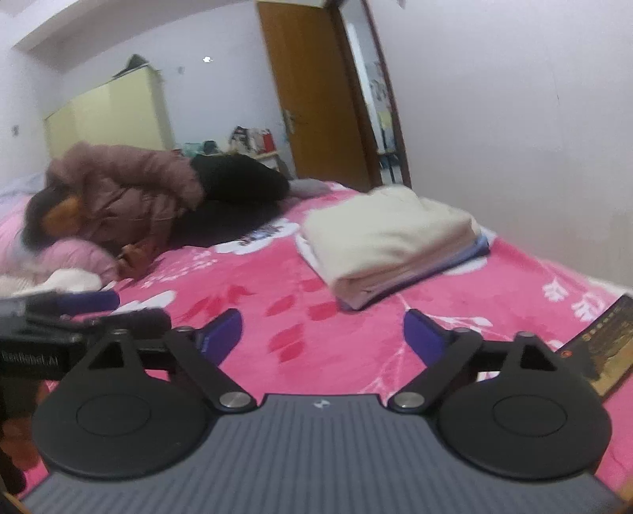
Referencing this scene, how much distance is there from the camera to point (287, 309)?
0.427m

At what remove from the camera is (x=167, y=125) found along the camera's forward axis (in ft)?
7.064

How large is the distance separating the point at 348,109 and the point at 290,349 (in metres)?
2.574

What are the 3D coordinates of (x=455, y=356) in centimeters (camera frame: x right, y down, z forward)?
(3.8, 3.2, 7.3)

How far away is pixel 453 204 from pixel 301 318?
149.6 cm

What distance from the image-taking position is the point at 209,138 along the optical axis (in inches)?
92.58

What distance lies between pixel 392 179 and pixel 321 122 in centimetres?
125.2

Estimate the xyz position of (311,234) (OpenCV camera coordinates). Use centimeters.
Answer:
(-1.7, -1.6, 49.2)

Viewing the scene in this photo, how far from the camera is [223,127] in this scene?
7.728 feet

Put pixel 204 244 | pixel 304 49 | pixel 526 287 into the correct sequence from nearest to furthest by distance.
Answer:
pixel 526 287, pixel 204 244, pixel 304 49

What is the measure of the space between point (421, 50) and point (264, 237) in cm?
138.1

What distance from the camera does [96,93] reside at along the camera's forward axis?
160.2cm

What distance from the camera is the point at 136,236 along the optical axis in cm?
82.7

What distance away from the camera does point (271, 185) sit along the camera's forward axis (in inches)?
35.89

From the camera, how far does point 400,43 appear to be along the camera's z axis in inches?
57.24

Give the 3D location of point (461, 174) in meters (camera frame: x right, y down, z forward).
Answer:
(0.752, -0.378, 1.437)

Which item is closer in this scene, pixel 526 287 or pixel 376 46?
pixel 526 287

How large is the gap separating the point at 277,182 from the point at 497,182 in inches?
39.56

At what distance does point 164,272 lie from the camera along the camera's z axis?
2.276 feet

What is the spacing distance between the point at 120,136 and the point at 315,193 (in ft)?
6.003

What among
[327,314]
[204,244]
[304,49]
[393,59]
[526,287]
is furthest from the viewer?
[304,49]

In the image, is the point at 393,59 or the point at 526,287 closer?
the point at 526,287

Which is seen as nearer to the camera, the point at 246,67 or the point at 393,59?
the point at 393,59
